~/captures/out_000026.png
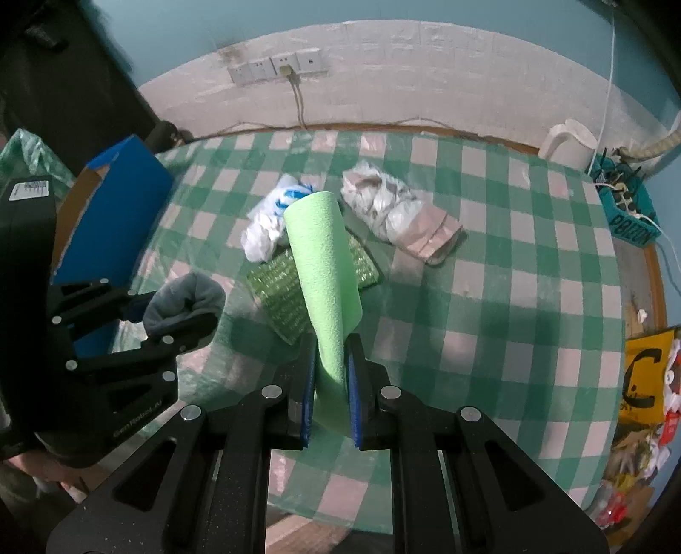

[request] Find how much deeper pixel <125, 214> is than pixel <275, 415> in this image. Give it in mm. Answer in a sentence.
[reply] The distance from the camera to pixel <125, 214> minus the distance to pixel <275, 415> comes out to 199 millimeters.
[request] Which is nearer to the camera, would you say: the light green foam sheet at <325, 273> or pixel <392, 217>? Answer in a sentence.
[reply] Of the light green foam sheet at <325, 273> and pixel <392, 217>, the camera is closer to the light green foam sheet at <325, 273>.
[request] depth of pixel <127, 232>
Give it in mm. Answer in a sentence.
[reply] The camera is separated from pixel <127, 232> by 282 millimeters.
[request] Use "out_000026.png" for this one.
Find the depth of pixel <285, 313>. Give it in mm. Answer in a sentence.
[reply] Pixel <285, 313> lies at roughly 225 millimeters from the camera.
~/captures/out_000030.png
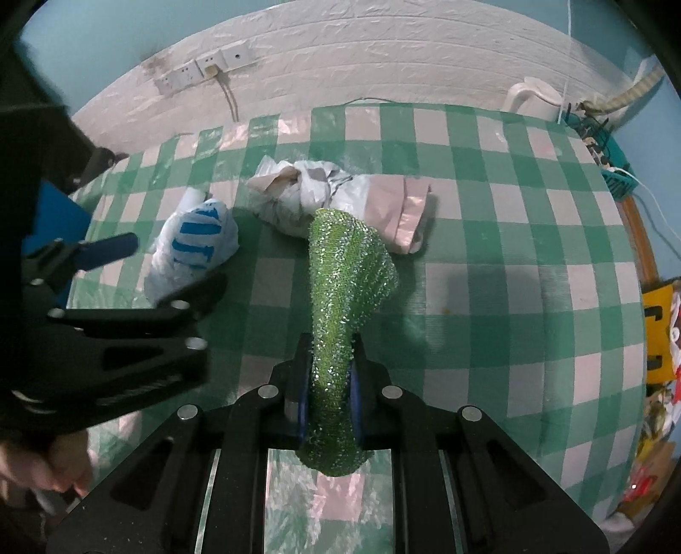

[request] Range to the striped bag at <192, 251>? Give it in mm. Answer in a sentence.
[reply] Looking through the camera, the striped bag at <192, 251> is about 156 millimeters away.
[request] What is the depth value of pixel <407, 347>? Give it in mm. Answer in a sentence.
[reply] Pixel <407, 347> has a depth from the camera of 153 millimeters.
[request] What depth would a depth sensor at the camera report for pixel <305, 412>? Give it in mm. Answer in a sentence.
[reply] Pixel <305, 412> sits 71 millimeters from the camera.
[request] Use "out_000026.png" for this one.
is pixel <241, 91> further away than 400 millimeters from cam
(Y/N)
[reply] Y.
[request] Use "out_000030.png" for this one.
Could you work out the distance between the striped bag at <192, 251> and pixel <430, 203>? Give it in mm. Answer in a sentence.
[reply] The distance separating the striped bag at <192, 251> and pixel <430, 203> is roughly 170 millimeters.
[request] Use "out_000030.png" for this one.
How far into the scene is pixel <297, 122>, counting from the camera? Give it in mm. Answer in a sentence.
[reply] By my estimate, pixel <297, 122> is 204 millimeters from the camera.
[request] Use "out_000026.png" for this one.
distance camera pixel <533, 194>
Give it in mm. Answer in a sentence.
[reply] From the lens, pixel <533, 194> is about 223 millimeters away.
